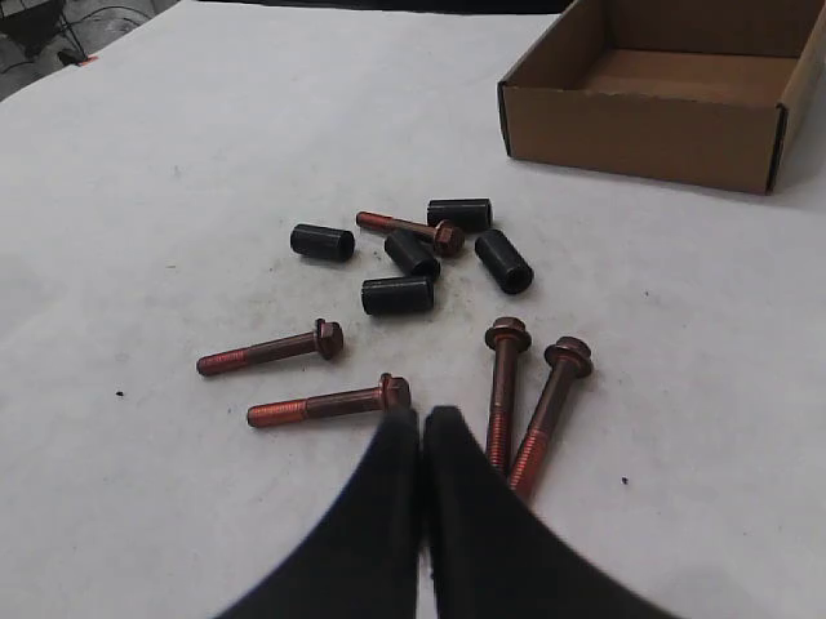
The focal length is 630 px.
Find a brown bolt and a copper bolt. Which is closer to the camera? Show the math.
Brown bolt: pixel (325, 341), depth ≈ 28.8 cm
Copper bolt: pixel (391, 393), depth ≈ 26.0 cm
Comparison: 26.0 < 28.8
Closer: copper bolt
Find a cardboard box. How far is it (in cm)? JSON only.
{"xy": [698, 119], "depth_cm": 32.1}
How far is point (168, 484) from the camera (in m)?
0.26
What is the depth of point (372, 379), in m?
0.28
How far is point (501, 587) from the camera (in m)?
0.07
